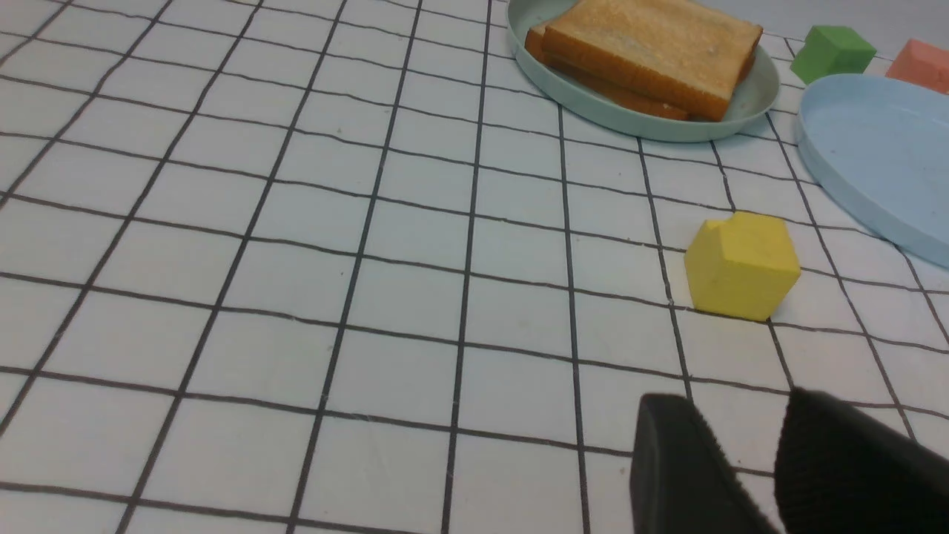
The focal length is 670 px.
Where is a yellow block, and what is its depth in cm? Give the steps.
Location: (742, 268)
Edges: (685, 255), (800, 275)
Apparent span = sqrt((800 - 685)^2 + (275 - 255)^2) = 117 px
Real span: about 5.3 cm
Depth = focal length * real span / apparent span = 670 * 5.3 / 117 = 30.4 cm
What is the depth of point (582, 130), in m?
0.397
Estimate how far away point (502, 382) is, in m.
0.261
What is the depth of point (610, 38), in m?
0.417
